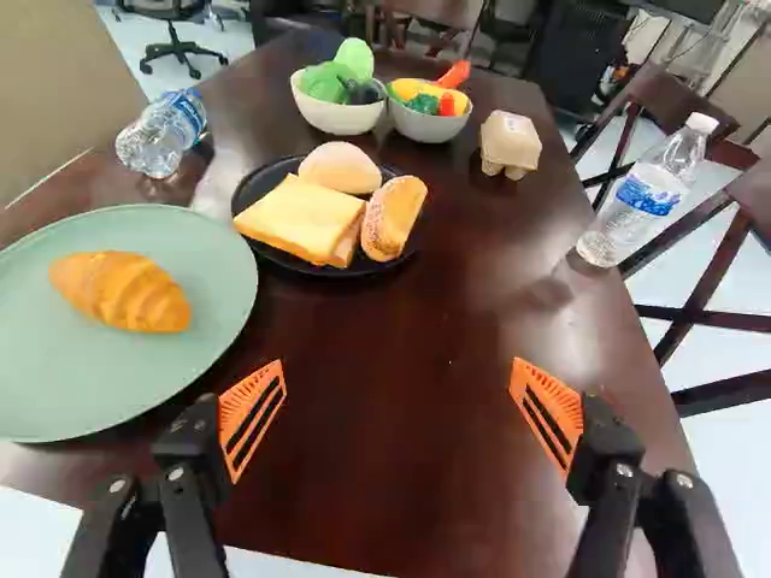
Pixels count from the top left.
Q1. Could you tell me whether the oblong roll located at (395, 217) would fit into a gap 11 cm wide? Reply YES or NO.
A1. YES

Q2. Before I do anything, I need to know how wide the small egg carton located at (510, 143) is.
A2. 11.0 cm

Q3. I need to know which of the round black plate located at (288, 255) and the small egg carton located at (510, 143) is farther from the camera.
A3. the small egg carton

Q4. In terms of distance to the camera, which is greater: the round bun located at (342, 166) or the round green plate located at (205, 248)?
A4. the round bun

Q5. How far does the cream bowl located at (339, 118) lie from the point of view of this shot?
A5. 48.0 cm

